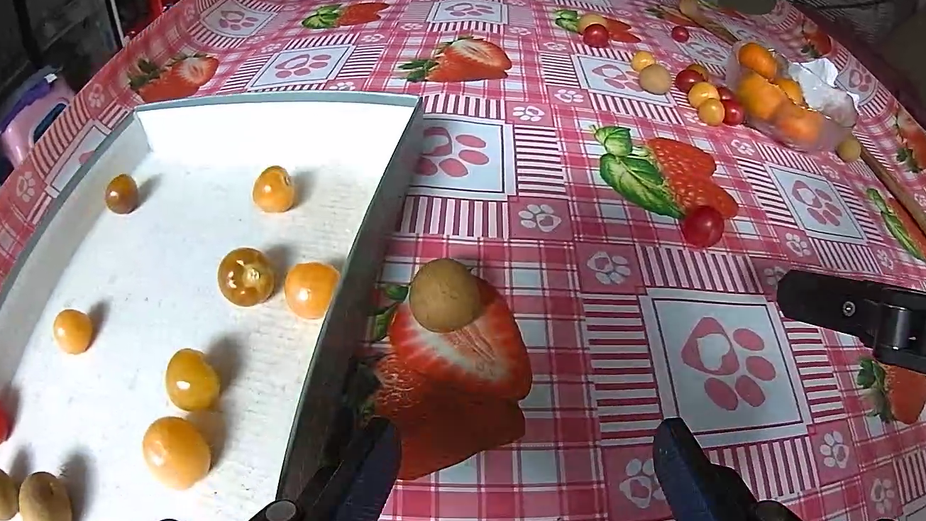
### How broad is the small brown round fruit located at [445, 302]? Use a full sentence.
Measured across, the small brown round fruit located at [445, 302] comes to 25 millimeters.

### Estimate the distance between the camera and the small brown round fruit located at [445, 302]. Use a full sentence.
The small brown round fruit located at [445, 302] has a depth from the camera of 149 millimeters.

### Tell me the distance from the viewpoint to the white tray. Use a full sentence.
Relative to the camera, the white tray sits at a depth of 198 millimeters.

